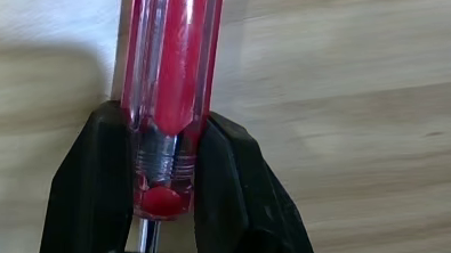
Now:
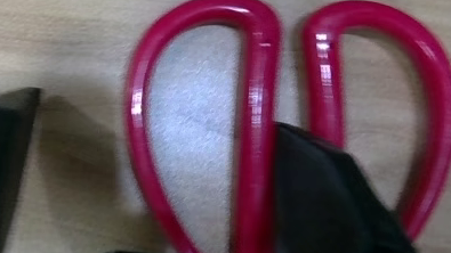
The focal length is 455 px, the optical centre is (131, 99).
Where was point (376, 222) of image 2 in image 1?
on the gripper
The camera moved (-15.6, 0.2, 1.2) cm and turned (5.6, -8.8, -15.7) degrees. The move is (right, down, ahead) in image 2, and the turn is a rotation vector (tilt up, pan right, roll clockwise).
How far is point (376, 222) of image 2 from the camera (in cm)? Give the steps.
In image 1: it moves with the camera, so can't triangulate
Depth: about 8.0 cm
